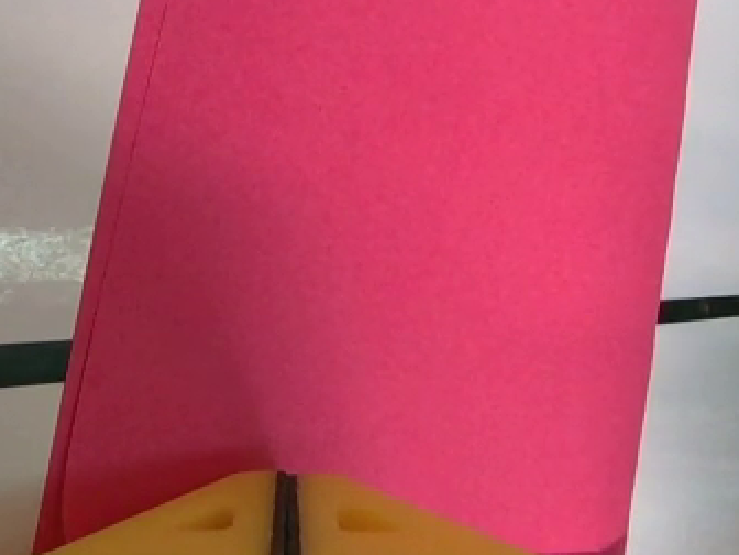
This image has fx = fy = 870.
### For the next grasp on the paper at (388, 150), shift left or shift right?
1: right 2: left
1

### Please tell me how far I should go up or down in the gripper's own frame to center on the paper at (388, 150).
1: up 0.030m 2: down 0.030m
1

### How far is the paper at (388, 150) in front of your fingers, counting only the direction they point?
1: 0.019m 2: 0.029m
2

